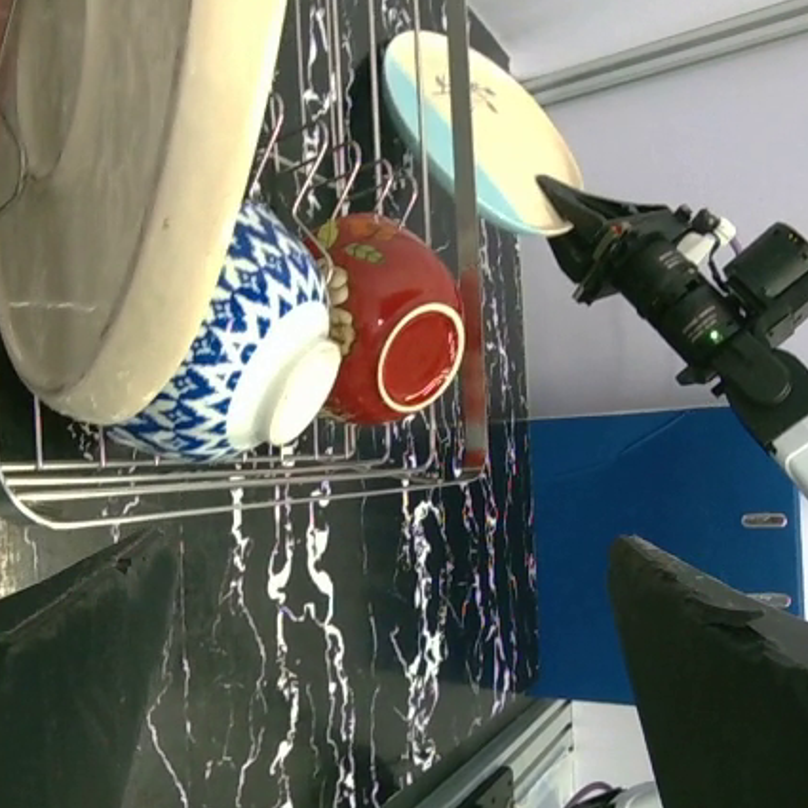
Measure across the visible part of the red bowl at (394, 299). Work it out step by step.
Real size ≈ 10.2 cm
Opposite edges: (388, 221), (397, 419)
Size in the image = sqrt((397 - 388)^2 + (419 - 221)^2) = 198 px
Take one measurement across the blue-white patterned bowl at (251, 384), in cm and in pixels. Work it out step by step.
Real size ≈ 9.2 cm
Opposite edges: (190, 457), (311, 258)
Size in the image = sqrt((311 - 190)^2 + (457 - 258)^2) = 233 px
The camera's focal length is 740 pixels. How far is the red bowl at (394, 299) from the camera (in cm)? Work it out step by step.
Depth = focal length * real size / size in the image = 740 * 10.2 / 198 = 38.1 cm
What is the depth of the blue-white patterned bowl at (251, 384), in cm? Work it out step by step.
Depth = focal length * real size / size in the image = 740 * 9.2 / 233 = 29.2 cm
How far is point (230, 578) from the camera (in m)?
0.413
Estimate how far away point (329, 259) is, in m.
0.348
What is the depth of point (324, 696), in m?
0.481
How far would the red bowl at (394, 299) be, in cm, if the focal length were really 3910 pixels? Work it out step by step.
Depth = focal length * real size / size in the image = 3910 * 10.2 / 198 = 201.4 cm
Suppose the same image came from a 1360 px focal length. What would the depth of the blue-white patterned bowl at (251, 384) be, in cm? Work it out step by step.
Depth = focal length * real size / size in the image = 1360 * 9.2 / 233 = 53.7 cm
